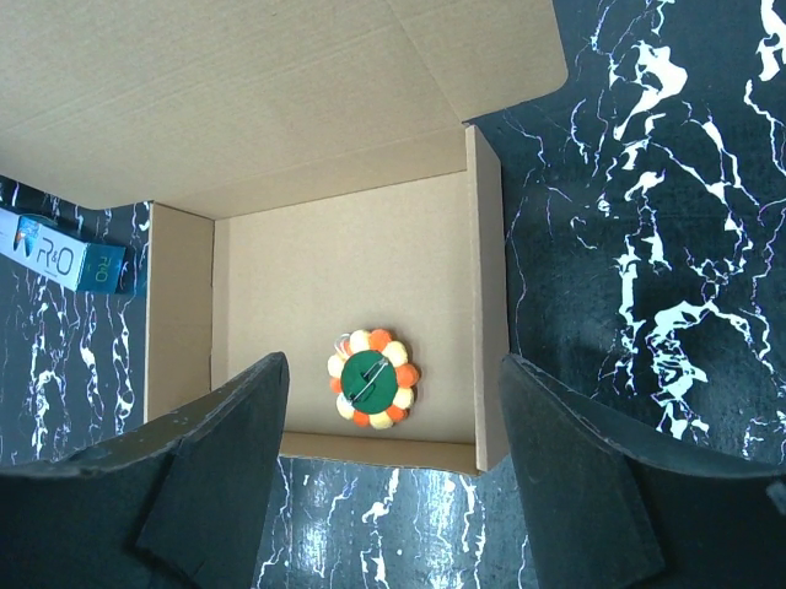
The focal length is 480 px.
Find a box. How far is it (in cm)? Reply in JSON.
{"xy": [53, 252], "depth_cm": 46.4}
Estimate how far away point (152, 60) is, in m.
0.19
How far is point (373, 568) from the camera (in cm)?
32.6
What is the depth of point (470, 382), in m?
0.31
